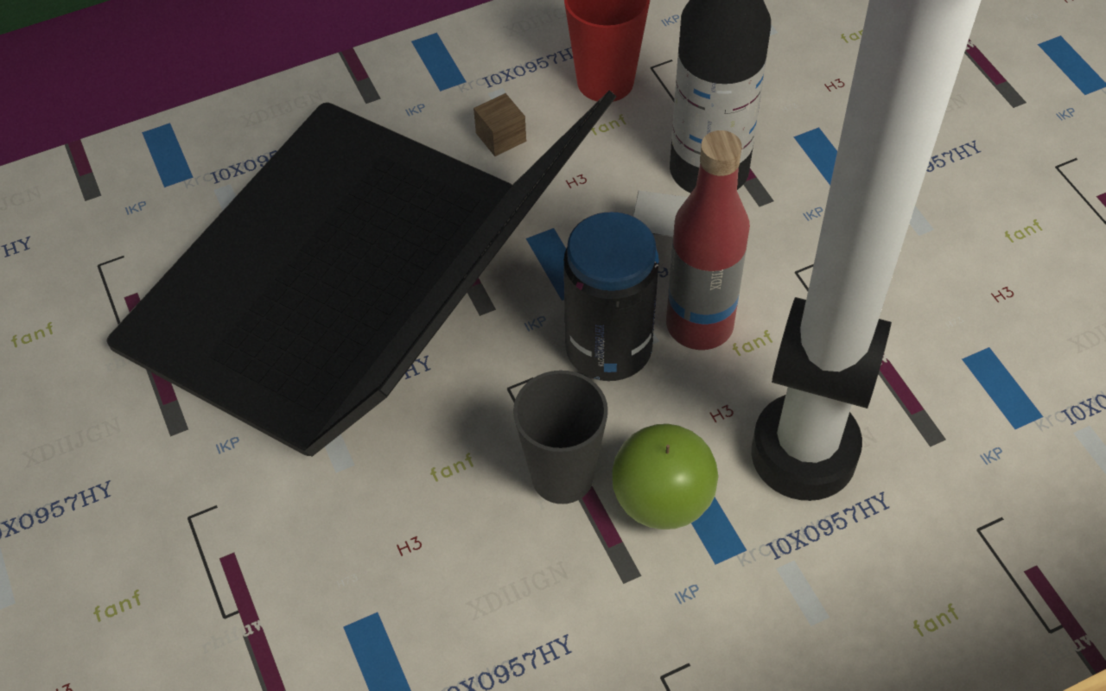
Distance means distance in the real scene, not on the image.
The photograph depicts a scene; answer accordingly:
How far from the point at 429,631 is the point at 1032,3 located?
35.45 inches

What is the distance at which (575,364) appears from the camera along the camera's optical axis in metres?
1.191

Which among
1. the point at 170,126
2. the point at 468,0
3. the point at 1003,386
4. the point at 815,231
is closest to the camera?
the point at 1003,386

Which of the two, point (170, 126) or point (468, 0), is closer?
point (170, 126)

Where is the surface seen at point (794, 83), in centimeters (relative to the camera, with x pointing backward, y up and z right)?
(-138.4, 26.0, 24.0)

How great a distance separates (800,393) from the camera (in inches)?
40.97

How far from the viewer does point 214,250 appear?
49.90 inches

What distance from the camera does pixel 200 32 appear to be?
251.7 centimetres

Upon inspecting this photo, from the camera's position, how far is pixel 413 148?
133.0 centimetres

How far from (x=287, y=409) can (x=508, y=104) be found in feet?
1.213

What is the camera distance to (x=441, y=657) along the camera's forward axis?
1.062 m

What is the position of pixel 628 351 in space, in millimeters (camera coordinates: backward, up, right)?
(-1157, -5, 63)

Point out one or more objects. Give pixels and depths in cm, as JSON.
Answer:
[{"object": "laptop", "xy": [329, 275], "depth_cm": 124.8}, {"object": "bottle", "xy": [708, 250], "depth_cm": 109.5}]

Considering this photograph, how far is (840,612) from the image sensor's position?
107.6 centimetres

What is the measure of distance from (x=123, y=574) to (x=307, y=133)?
466 millimetres

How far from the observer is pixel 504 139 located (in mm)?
1327

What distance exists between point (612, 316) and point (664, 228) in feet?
0.498

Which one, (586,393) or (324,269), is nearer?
(586,393)
